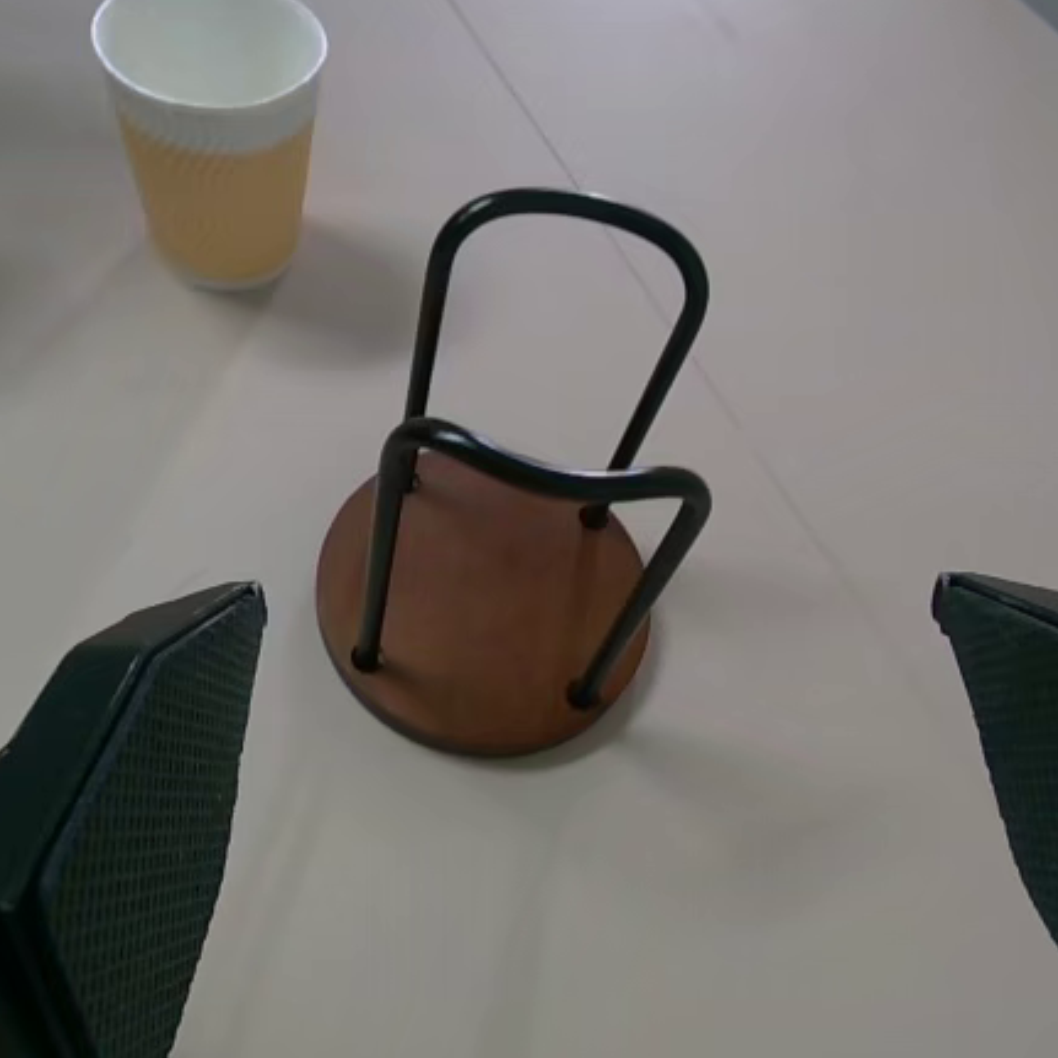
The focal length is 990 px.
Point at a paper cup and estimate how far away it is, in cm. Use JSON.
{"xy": [209, 60], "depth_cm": 33.4}
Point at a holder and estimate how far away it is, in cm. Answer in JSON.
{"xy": [484, 622], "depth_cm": 29.3}
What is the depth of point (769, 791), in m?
0.287
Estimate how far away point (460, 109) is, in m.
0.448
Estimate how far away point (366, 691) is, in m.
0.274
